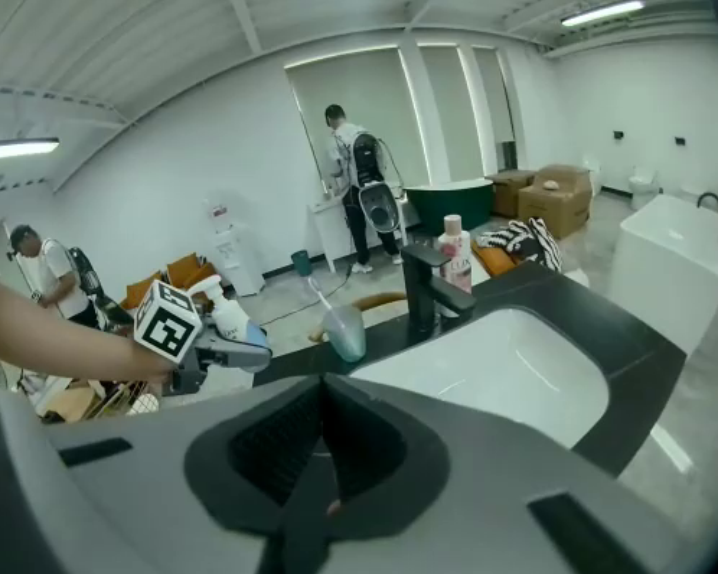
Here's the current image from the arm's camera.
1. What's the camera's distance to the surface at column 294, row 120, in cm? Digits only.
204
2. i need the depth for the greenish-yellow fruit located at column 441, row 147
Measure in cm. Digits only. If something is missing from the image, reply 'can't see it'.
can't see it
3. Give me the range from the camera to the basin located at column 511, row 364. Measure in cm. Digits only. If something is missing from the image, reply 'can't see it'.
42
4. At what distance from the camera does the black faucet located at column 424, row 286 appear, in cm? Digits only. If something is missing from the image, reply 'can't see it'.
40
